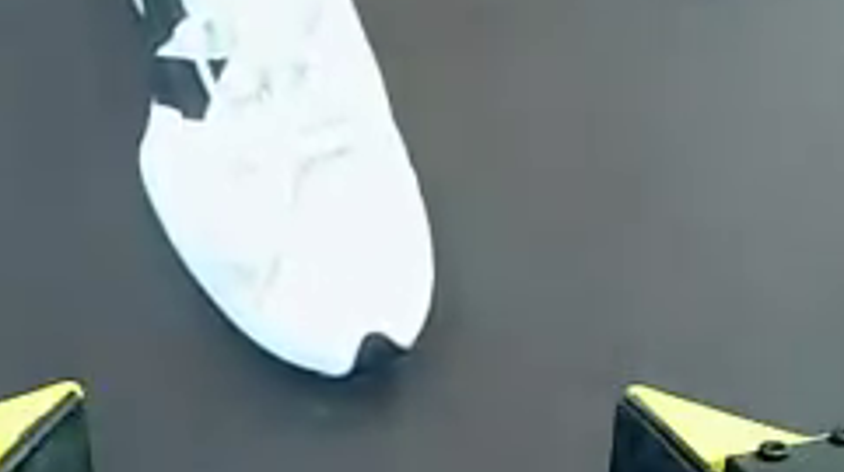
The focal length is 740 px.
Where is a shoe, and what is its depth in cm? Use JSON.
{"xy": [278, 173], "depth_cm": 27.4}
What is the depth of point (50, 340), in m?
0.304
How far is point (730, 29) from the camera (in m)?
0.412
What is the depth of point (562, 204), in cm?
35.5
